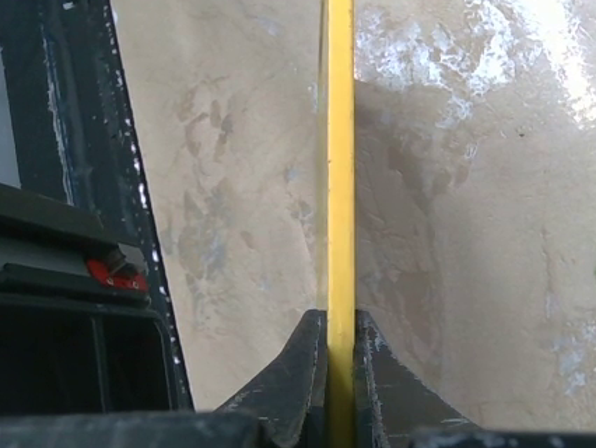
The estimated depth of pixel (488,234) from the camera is 282 millimeters.
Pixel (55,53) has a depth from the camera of 451 millimeters.
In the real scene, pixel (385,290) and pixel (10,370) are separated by 219 millimeters, point to point.
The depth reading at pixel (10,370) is 114 millimeters.
